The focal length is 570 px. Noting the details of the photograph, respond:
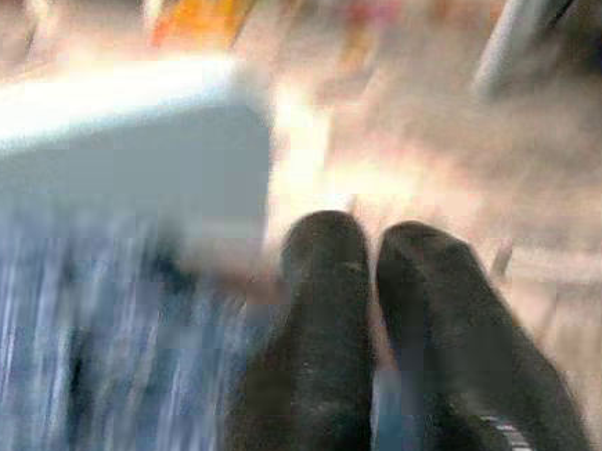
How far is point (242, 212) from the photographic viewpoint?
18.15 inches

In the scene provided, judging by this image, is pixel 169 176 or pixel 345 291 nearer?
pixel 345 291

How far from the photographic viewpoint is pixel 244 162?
439 millimetres

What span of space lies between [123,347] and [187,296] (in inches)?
3.76

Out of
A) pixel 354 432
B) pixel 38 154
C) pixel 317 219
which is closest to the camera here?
pixel 354 432

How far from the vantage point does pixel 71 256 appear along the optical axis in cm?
27.8

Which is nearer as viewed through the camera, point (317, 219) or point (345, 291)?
point (345, 291)

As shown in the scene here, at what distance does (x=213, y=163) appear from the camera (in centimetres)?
42.3

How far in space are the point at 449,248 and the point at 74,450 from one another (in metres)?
0.172

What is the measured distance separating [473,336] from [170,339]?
0.210 meters

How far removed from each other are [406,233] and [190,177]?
34.3 centimetres

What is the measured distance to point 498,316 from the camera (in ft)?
0.227

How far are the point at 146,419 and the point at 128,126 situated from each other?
8.47 inches

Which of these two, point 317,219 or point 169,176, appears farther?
point 169,176

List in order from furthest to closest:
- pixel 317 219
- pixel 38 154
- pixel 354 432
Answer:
pixel 38 154, pixel 317 219, pixel 354 432

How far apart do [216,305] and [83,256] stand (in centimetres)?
8.5

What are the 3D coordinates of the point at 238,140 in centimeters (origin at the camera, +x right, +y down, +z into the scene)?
(-4.6, -6.4, 42.5)

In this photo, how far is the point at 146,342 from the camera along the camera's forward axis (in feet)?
0.791

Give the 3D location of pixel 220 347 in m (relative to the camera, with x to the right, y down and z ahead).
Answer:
(-0.040, 0.062, 0.287)

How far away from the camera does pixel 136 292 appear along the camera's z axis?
27.6 centimetres

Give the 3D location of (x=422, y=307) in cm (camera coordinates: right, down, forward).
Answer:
(1.6, 1.0, 7.1)

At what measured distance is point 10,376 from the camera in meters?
0.218

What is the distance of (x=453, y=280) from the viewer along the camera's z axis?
2.83 inches
